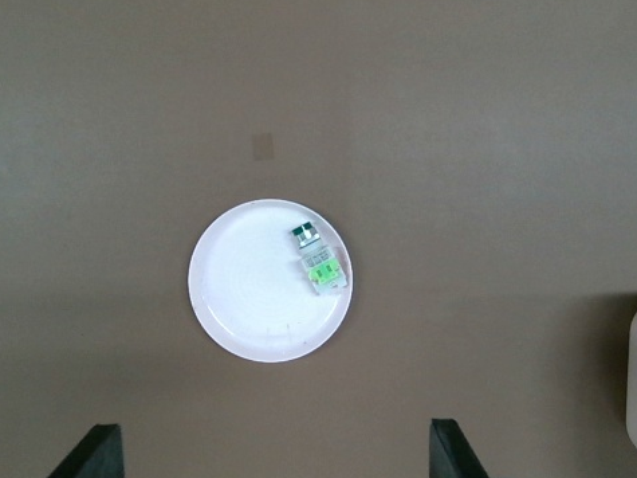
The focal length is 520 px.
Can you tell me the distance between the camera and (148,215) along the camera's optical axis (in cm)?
59.3

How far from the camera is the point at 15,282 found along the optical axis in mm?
590

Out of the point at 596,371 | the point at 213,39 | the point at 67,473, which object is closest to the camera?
the point at 67,473

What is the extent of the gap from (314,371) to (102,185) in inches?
12.79

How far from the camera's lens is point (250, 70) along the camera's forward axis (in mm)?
589

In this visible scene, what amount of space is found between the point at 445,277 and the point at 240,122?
29.8 cm

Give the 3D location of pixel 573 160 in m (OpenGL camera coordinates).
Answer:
(0.300, 0.092, -0.612)

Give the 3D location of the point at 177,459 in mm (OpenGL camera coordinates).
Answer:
(-166, -260, -610)

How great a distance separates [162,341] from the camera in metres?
0.602

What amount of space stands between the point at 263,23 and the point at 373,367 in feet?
1.367

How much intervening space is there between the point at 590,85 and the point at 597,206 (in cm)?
14.2

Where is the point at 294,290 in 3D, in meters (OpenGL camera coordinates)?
(-0.028, -0.060, -0.603)

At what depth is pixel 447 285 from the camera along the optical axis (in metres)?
0.613

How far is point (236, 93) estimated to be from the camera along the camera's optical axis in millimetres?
590

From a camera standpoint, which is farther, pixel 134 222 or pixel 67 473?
pixel 134 222

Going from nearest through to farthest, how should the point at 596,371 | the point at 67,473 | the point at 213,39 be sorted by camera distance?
the point at 67,473, the point at 213,39, the point at 596,371

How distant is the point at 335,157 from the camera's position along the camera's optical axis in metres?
0.599

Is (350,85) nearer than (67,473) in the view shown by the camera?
No

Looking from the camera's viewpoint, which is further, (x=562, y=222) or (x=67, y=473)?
(x=562, y=222)

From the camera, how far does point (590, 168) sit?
61.3cm

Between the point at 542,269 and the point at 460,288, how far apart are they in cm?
10.1

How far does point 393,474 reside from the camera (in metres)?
0.623

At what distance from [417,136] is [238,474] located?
0.450 m
